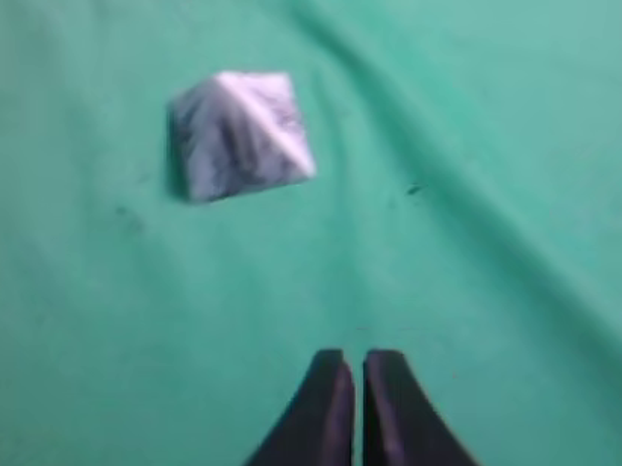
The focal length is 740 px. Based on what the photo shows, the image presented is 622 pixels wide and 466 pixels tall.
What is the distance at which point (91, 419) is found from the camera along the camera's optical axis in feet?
1.054

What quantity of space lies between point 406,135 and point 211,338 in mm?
132

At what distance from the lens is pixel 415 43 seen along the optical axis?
14.82 inches

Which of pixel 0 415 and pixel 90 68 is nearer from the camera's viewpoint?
pixel 0 415

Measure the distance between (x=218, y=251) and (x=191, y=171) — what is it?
1.57 inches

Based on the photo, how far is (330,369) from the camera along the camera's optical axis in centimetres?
10.7

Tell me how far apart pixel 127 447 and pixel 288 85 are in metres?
0.180

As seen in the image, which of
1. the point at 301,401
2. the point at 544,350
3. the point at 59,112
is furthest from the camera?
the point at 59,112

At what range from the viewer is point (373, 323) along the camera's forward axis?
329 millimetres

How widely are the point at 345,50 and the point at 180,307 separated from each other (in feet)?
0.501

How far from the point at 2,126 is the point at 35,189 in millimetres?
40

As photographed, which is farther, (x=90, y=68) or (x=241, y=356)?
(x=90, y=68)

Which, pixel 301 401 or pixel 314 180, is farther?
pixel 314 180

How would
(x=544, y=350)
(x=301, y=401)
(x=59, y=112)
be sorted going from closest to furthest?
(x=301, y=401), (x=544, y=350), (x=59, y=112)

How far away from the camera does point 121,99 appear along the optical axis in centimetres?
37.2

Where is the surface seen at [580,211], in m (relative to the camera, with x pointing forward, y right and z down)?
(0.340, 0.125, -0.010)

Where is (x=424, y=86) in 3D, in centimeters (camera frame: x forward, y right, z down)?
(36.7, 5.7, -7.4)

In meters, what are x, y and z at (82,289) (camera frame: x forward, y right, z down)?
(0.340, -0.101, 0.025)

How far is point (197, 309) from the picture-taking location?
0.335 m

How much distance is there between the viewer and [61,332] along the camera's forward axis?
0.334 m

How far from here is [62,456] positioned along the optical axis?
12.50 inches

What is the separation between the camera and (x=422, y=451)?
0.280 ft

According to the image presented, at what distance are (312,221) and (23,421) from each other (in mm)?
146
